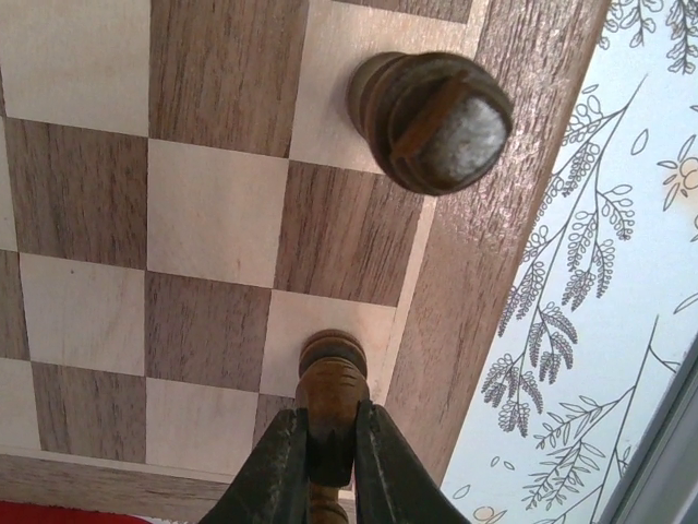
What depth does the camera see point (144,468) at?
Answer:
13.2 centimetres
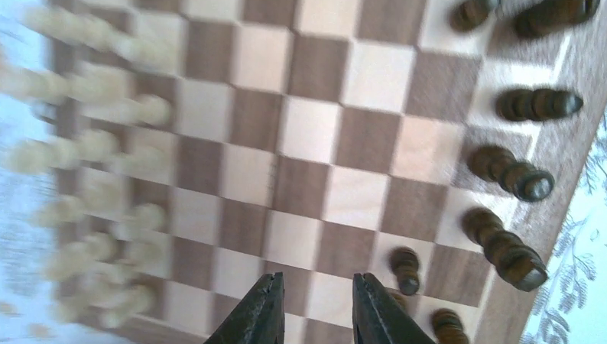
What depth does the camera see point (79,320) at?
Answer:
22.8 centimetres
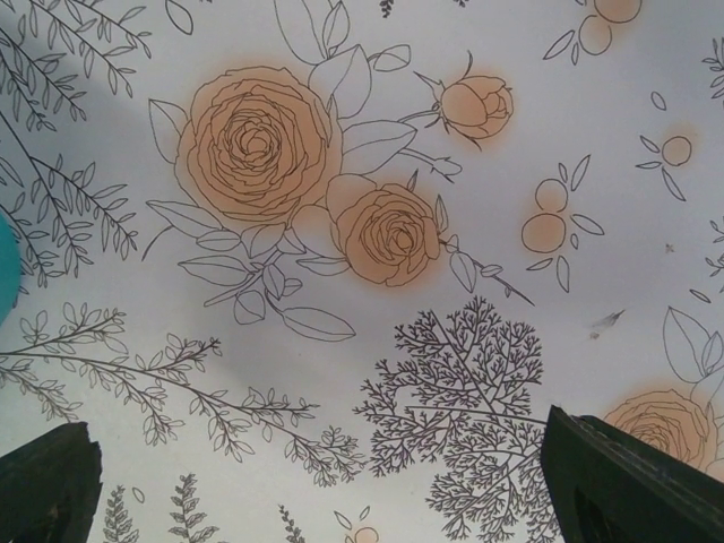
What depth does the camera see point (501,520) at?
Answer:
15.1 centimetres
